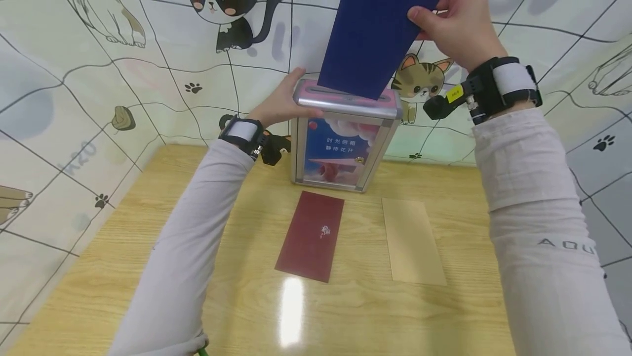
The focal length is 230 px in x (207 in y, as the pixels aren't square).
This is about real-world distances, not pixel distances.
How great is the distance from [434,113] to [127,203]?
2.104 feet

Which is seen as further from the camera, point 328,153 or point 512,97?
point 328,153

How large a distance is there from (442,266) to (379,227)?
0.148 metres

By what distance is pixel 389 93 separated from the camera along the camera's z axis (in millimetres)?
433

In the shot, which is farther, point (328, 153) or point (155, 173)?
point (155, 173)

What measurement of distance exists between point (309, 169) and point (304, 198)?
8.7 cm

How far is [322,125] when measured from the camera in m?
0.443

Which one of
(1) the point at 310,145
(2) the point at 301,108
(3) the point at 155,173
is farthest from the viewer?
(3) the point at 155,173

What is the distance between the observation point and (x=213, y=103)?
1.733 ft

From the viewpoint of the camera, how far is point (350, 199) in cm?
58.9

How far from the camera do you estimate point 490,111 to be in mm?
250

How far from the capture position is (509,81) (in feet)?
0.759

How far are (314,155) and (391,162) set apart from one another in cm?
30.5

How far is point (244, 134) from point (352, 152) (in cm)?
23.7

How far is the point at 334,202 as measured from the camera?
1.889 feet

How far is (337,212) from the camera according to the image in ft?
1.831

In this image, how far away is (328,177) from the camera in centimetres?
56.7

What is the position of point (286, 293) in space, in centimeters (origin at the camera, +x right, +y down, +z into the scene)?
(-4.7, 23.3, 43.1)

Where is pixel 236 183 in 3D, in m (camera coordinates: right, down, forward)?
(-0.102, 0.006, 0.318)

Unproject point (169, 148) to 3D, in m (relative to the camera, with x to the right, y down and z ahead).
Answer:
(-0.405, -0.096, 0.665)

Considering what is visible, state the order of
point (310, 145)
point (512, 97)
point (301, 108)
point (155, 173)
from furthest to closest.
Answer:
point (155, 173) → point (310, 145) → point (301, 108) → point (512, 97)

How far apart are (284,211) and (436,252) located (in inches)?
13.78

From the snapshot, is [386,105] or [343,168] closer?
[386,105]
